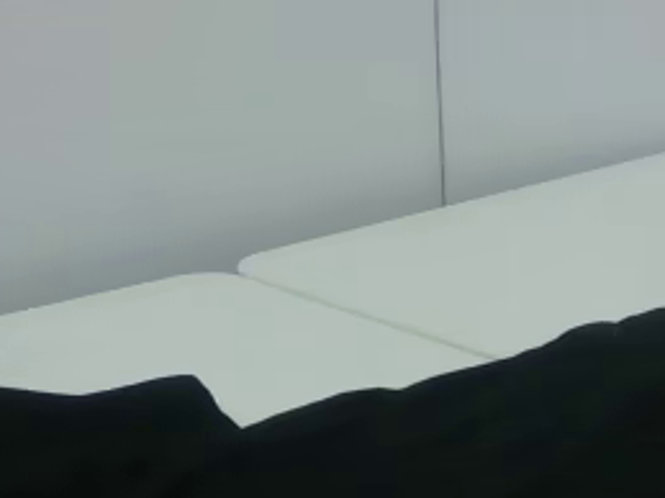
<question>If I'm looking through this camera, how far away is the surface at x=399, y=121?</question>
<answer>around 0.966 meters</answer>
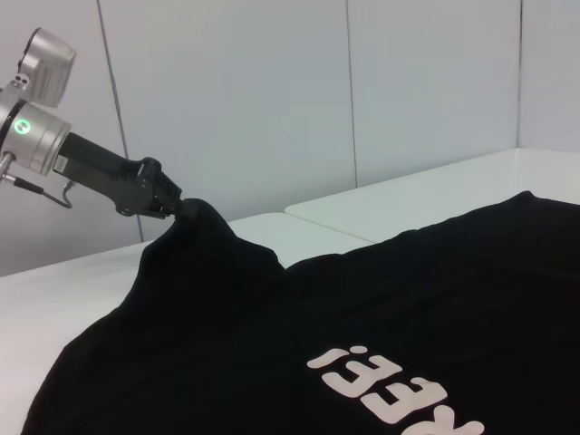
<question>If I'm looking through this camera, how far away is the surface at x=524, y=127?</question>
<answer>around 1.114 meters</answer>
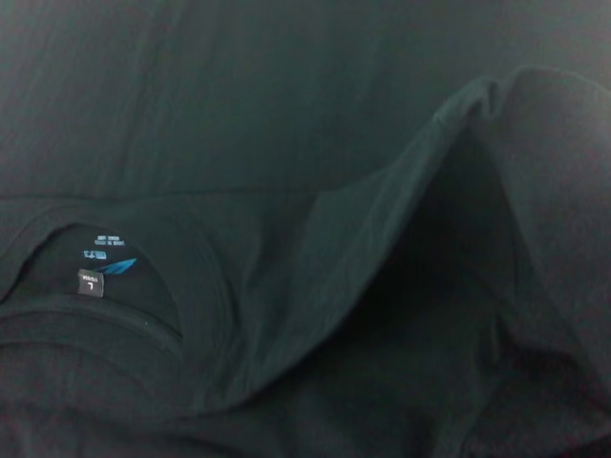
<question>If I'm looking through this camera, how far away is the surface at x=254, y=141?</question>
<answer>around 0.315 meters</answer>
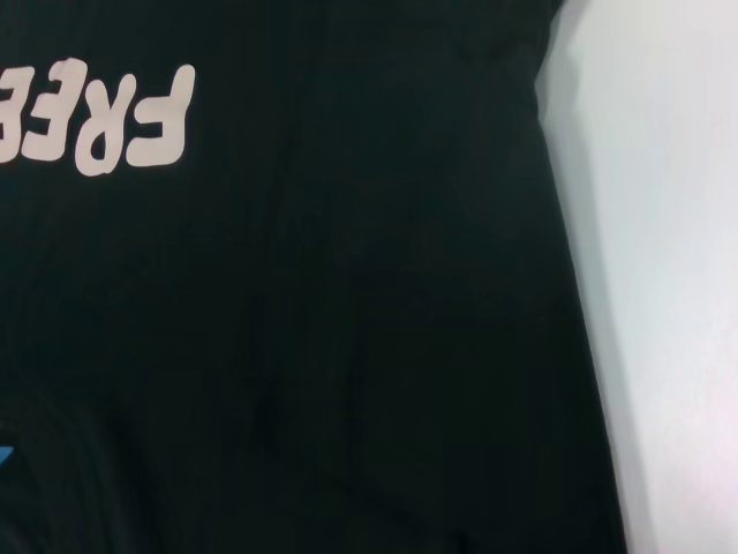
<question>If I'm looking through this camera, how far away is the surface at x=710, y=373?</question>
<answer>around 0.195 meters</answer>
